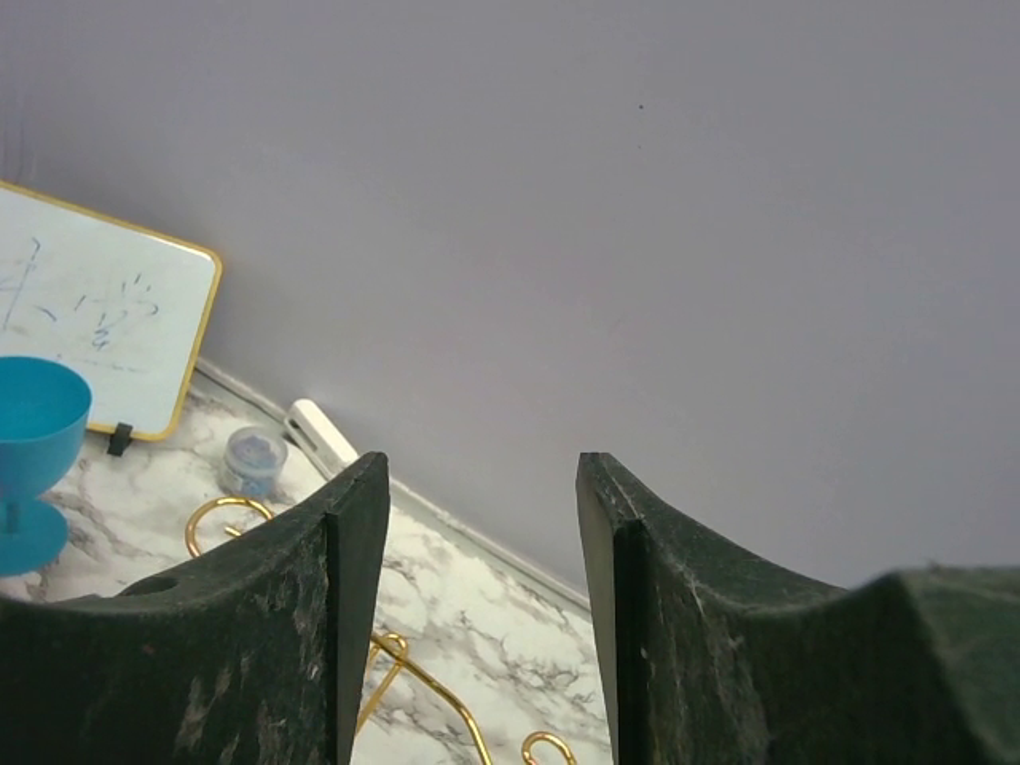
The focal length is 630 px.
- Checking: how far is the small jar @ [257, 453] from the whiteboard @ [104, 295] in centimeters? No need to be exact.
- 22 centimeters
